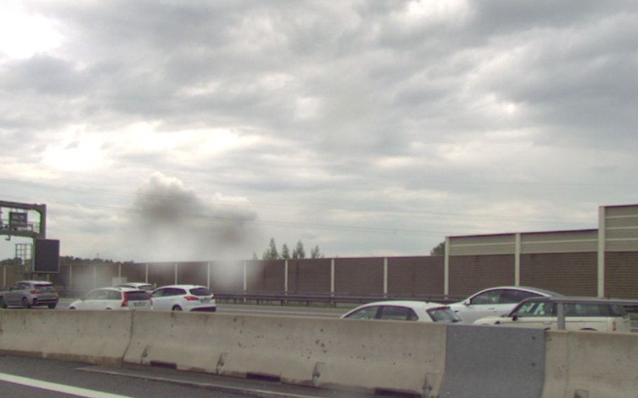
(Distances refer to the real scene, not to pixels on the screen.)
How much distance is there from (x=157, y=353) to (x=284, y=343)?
7.72ft

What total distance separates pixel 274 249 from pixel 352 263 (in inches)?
1219

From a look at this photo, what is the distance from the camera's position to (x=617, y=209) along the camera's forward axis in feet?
106

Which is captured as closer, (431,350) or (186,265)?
(431,350)

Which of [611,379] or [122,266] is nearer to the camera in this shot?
[611,379]

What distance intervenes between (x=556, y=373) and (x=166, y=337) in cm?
571

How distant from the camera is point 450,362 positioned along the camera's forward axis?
7.20m

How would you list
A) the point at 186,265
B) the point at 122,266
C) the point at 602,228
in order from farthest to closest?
1. the point at 122,266
2. the point at 186,265
3. the point at 602,228

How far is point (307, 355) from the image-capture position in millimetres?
8338

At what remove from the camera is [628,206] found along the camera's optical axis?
31905 mm

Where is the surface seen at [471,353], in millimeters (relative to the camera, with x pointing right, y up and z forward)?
(1554, -1547, 7101)

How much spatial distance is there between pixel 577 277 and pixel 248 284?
22.4 metres

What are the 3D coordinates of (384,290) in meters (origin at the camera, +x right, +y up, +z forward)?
(3.72, -5.16, 40.02)

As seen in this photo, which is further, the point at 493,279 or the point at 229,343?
the point at 493,279

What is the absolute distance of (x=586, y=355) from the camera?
643 cm

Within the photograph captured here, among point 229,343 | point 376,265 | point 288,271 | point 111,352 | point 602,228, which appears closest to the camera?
point 229,343

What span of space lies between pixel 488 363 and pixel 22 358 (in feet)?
26.6

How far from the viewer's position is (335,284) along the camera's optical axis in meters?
42.4

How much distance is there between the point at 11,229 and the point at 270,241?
990 inches

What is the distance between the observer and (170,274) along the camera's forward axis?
5356 cm

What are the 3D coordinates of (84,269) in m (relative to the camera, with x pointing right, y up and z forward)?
(-21.44, -6.25, 62.04)

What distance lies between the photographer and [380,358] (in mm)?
7700

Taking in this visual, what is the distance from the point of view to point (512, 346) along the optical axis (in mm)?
6909
